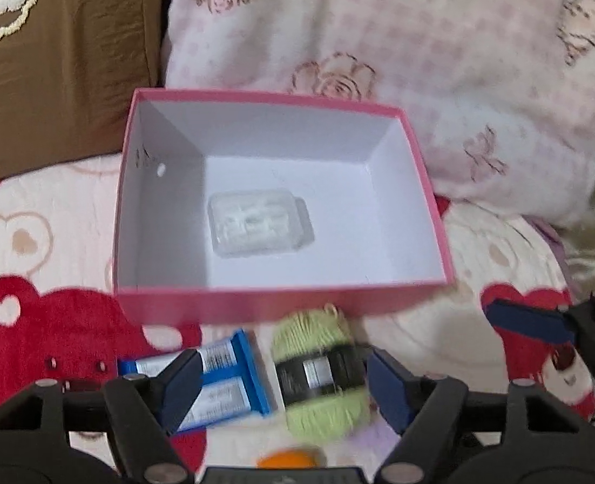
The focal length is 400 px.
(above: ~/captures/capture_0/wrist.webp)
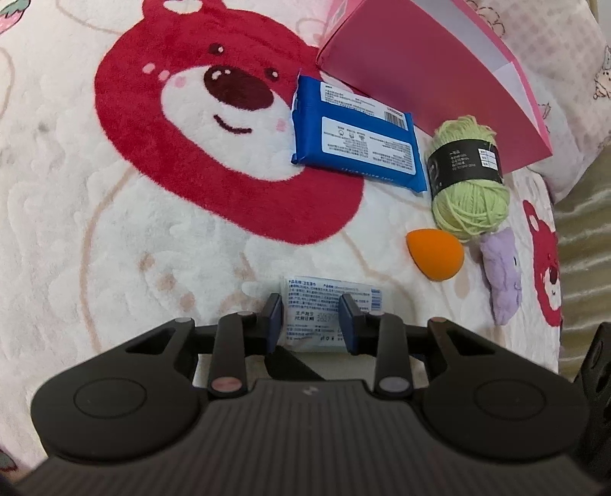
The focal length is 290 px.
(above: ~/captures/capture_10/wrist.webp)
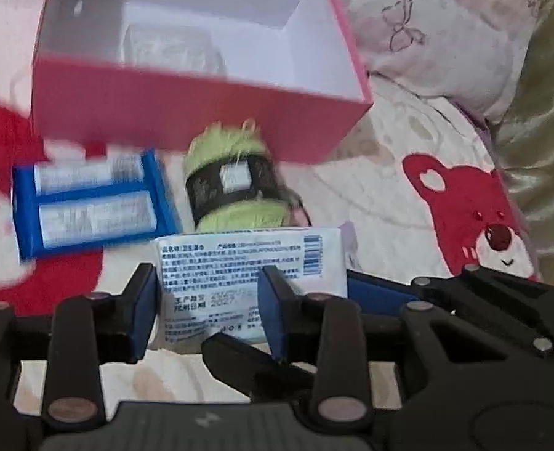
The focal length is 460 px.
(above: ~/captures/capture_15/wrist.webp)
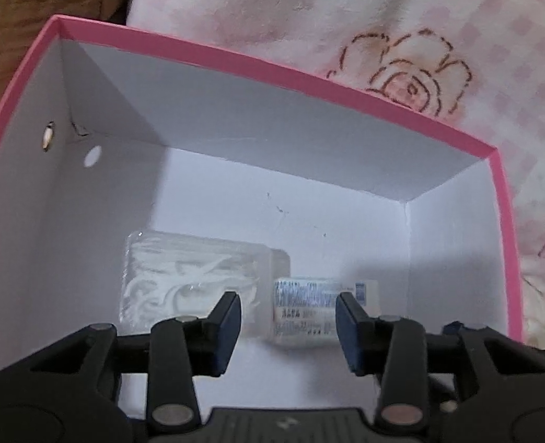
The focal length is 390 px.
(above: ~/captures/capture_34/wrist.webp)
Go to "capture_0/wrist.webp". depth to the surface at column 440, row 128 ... 45.4 cm
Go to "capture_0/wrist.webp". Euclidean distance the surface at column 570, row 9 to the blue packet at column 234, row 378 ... 58.2 cm
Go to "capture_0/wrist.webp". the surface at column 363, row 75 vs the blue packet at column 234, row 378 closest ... the blue packet at column 234, row 378
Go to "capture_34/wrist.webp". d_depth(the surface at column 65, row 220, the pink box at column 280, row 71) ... 4.2 cm
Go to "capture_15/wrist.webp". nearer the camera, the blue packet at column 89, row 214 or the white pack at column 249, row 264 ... the white pack
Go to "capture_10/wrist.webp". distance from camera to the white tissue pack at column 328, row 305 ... 15.2 cm
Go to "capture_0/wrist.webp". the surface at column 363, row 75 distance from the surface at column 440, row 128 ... 11.4 cm
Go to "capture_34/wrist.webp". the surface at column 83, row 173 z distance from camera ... 24.3 cm
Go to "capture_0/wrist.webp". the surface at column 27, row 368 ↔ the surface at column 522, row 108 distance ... 63.0 cm
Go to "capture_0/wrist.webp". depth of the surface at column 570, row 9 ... 35.6 cm
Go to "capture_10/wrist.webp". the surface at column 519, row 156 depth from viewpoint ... 26.7 cm
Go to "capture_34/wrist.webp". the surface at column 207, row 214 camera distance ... 26.6 cm
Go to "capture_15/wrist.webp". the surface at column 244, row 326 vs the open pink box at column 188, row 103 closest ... the surface at column 244, row 326
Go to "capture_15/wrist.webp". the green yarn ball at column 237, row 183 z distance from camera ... 34.5 cm
